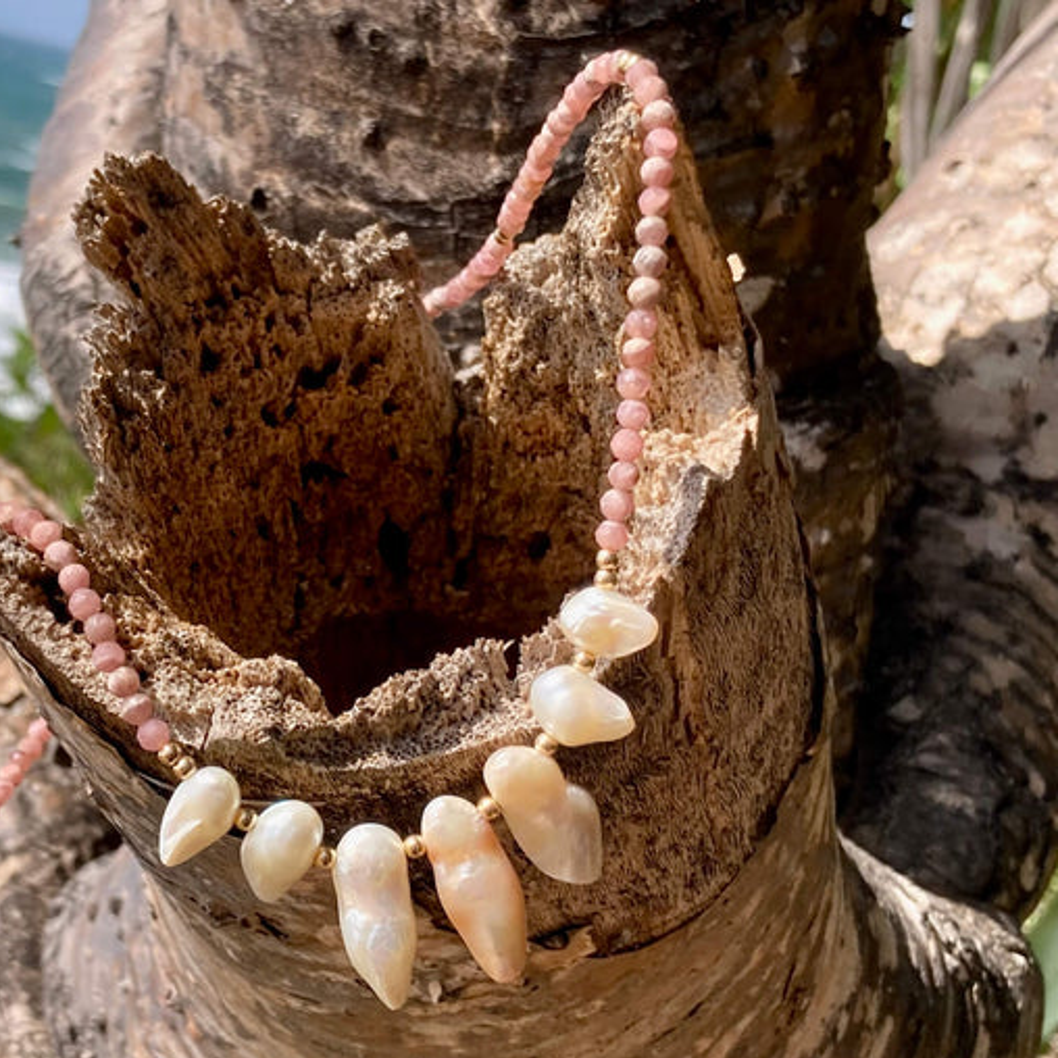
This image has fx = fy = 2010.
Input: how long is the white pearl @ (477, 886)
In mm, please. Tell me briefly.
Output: The longest visible dimension of the white pearl @ (477, 886) is 23mm.
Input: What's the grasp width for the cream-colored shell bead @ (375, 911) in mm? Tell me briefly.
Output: Measured across, the cream-colored shell bead @ (375, 911) comes to 8mm.
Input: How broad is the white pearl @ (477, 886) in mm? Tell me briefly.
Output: Edge to edge, the white pearl @ (477, 886) spans 9mm.
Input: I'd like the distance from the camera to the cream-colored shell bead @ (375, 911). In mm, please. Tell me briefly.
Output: Along the camera's viewing axis, the cream-colored shell bead @ (375, 911) is 233mm out.
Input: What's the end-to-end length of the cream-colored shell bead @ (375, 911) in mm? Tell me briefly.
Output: Judging from the image, the cream-colored shell bead @ (375, 911) is about 22mm long.
